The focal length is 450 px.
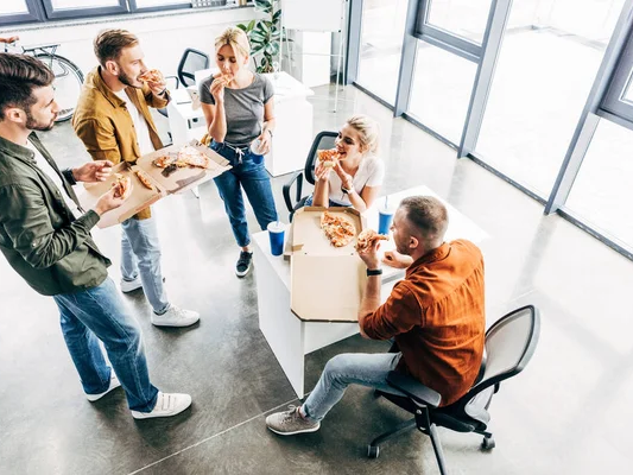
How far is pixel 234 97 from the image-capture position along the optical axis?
289 cm

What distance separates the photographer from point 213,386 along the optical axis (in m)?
2.71

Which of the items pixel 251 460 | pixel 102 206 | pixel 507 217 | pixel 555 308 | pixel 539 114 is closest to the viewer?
pixel 102 206

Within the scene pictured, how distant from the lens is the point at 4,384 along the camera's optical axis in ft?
8.86

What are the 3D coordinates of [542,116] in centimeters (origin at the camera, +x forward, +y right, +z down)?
(560, 276, -147)

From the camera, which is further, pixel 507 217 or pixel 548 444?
pixel 507 217

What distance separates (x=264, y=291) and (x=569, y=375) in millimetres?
1964

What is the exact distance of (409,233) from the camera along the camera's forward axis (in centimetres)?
179

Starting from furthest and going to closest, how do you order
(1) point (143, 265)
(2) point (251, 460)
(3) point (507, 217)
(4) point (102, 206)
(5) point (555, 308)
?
(3) point (507, 217) > (5) point (555, 308) > (1) point (143, 265) > (2) point (251, 460) > (4) point (102, 206)

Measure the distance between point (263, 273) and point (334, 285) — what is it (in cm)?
55

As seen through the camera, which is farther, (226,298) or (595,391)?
(226,298)

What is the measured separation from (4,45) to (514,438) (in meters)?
6.26

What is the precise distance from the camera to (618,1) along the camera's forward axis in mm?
3406

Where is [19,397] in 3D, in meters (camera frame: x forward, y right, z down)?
(2.63, -1.73, 0.93)

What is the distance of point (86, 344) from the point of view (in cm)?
236

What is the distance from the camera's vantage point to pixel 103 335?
2097mm

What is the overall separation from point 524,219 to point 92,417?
3.76 meters

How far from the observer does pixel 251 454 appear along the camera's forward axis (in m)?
2.38

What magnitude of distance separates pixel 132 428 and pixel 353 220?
167 cm

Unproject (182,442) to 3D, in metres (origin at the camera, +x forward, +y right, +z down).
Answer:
(2.43, -0.72, 1.10)

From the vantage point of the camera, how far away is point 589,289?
3.47m

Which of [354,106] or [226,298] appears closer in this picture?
[226,298]

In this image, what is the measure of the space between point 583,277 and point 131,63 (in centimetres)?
349
